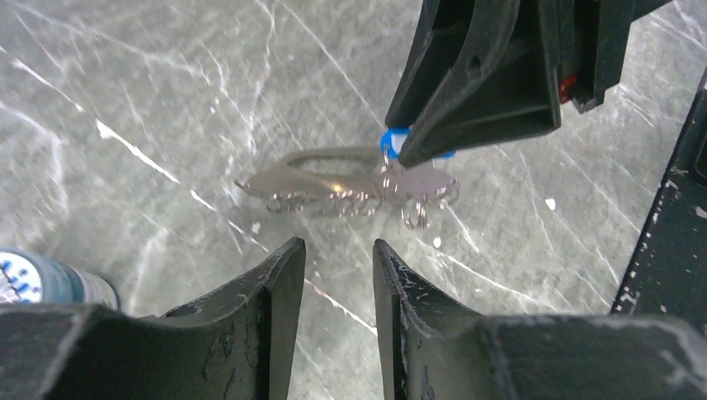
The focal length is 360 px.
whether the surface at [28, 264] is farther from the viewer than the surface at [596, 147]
no
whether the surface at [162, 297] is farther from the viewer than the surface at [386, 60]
no
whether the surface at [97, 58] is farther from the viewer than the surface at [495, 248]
yes
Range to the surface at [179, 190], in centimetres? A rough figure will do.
29 centimeters
